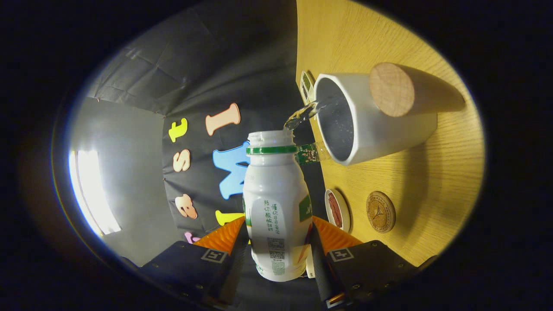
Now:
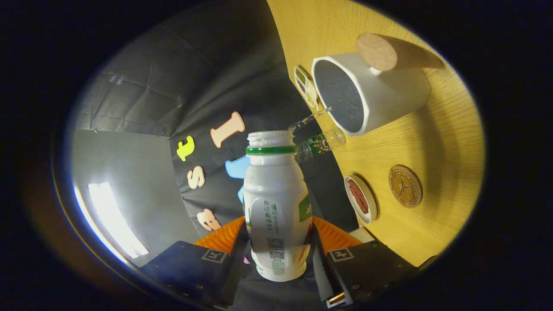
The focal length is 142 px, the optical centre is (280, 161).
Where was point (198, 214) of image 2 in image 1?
[177, 198]
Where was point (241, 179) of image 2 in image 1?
[226, 171]
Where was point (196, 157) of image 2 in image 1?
[186, 141]
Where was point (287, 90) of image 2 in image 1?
[290, 91]
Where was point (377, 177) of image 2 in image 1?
[356, 197]
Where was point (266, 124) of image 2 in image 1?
[262, 121]
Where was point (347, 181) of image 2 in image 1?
[328, 194]
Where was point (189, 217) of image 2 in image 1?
[167, 200]
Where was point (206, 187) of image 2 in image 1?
[190, 172]
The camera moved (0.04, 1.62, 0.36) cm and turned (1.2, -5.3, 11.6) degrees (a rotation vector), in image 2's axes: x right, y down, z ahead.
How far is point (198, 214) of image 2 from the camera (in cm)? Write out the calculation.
In image 1: (177, 198)
Lens distortion: too large to triangulate
Depth ≈ 96.5 cm
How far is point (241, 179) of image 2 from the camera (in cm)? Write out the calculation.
In image 1: (226, 171)
Lens distortion: small
Corrected for the turn = (226, 171) rotated by (-1.2, 5.3, -11.6) degrees = (244, 183)
Disparity in y = 183 − 179 = 4 px, too small to triangulate
Depth ≈ 85.1 cm
